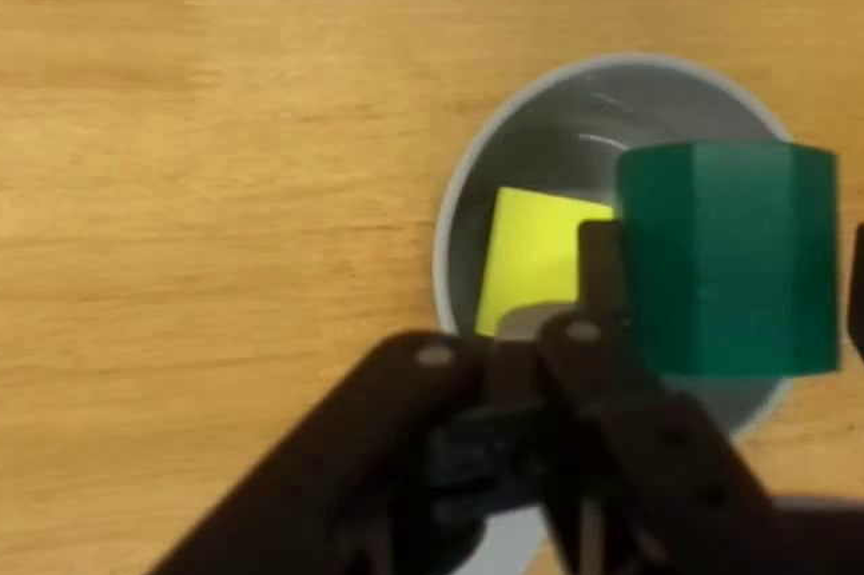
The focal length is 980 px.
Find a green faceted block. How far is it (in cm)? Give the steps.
Location: (727, 203)
Opposite edges: (727, 142), (729, 375)
Apparent size = √((729 − 727)² + (375 − 142)²) = 233 px
Physical size ≈ 3.7 cm
Distance = focal length × physical size ÷ apparent size = 980 × 3.7 ÷ 233 = 15.6 cm
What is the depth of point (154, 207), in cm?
23.6
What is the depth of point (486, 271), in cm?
21.4
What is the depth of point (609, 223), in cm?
16.2
